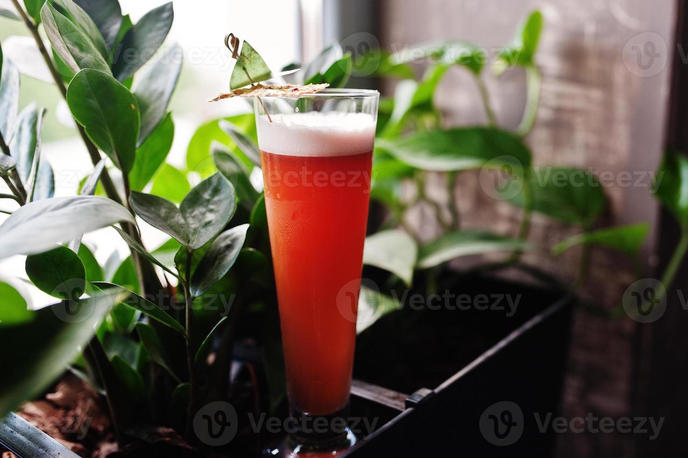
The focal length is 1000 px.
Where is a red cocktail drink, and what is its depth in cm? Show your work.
Pixel: (316, 245)
Endpoints: (316, 112), (316, 439)
Size in the image = 439 - 112 = 327 px
Real size ≈ 19.1 cm
Distance from the camera = focal length * real size / size in the image = 1000 * 19.1 / 327 = 58.4 cm
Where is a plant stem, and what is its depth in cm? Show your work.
Pixel: (189, 337)
Endpoints: (186, 248), (188, 435)
Size in the image = sqrt((188 - 186)^2 + (435 - 248)^2) = 187 px
Real size ≈ 10.9 cm
Distance from the camera = focal length * real size / size in the image = 1000 * 10.9 / 187 = 58.3 cm
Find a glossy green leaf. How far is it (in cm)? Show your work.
Pixel: (458, 149)
Endpoints: (376, 144), (528, 149)
Size in the image = sqrt((528 - 376)^2 + (149 - 144)^2) = 152 px
Real size ≈ 12.2 cm
Distance from the camera = focal length * real size / size in the image = 1000 * 12.2 / 152 = 80.3 cm
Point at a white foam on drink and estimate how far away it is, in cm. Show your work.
Pixel: (316, 134)
Endpoints: (259, 134), (373, 133)
Size in the image = sqrt((373 - 259)^2 + (134 - 133)^2) = 114 px
Real size ≈ 6.5 cm
Distance from the camera = focal length * real size / size in the image = 1000 * 6.5 / 114 = 57.0 cm
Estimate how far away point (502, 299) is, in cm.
86.8
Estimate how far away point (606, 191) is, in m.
0.874
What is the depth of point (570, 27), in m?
0.869
